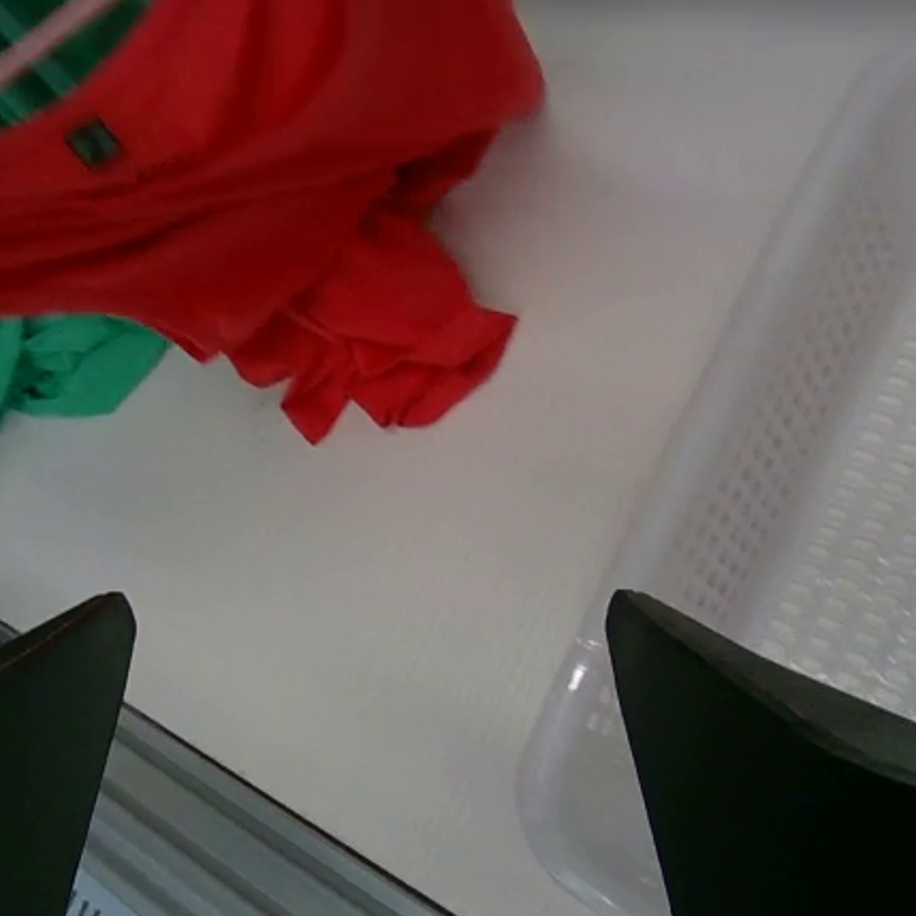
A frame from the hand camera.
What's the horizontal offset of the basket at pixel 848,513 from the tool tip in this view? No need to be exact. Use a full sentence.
Compared with the fingertips, the basket at pixel 848,513 sits off to the side by 210mm right.
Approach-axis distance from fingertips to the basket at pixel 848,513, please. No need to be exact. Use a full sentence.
To be level with the basket at pixel 848,513, the gripper must still advance 150mm.
